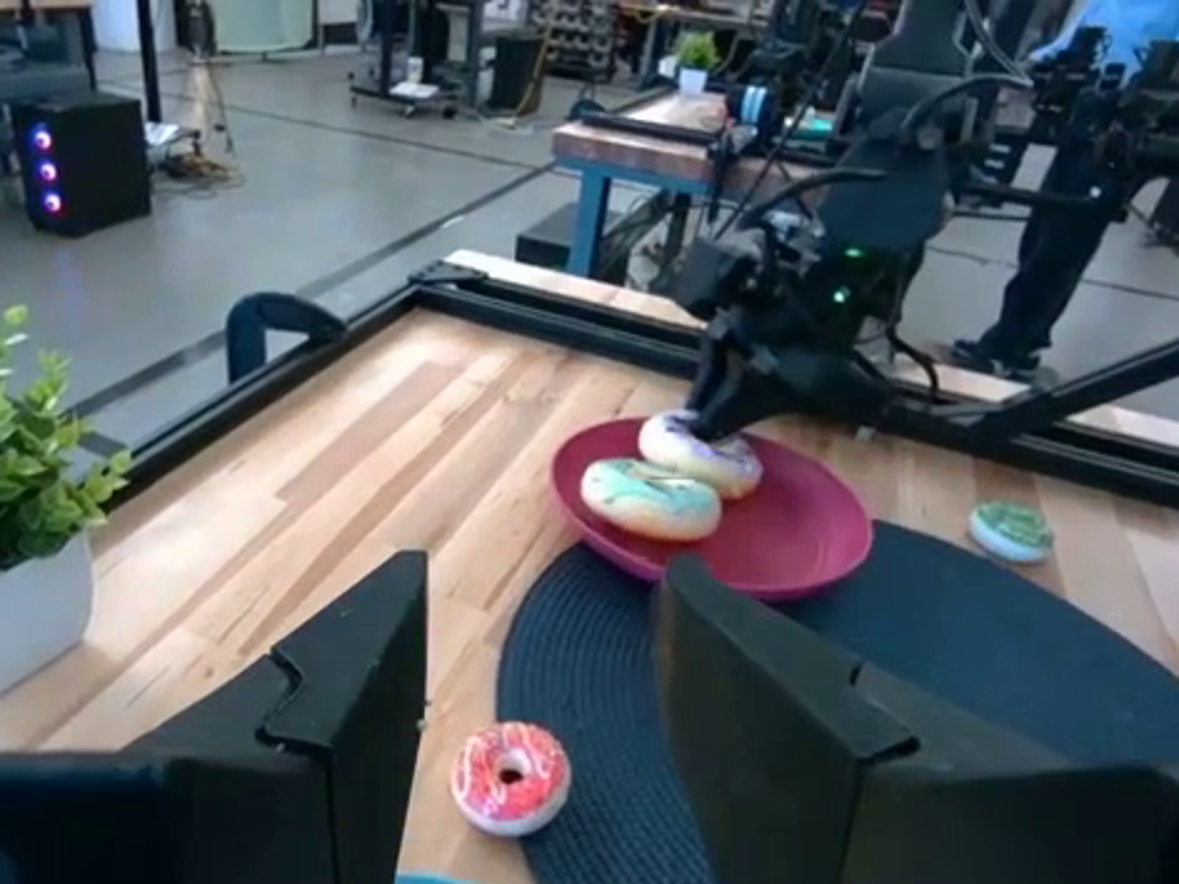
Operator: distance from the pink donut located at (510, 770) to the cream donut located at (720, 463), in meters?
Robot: 0.269 m
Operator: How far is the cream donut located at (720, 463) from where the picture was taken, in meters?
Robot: 0.533 m
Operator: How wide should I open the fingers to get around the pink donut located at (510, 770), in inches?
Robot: 2.0 in
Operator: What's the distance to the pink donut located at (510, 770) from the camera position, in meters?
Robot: 0.347 m
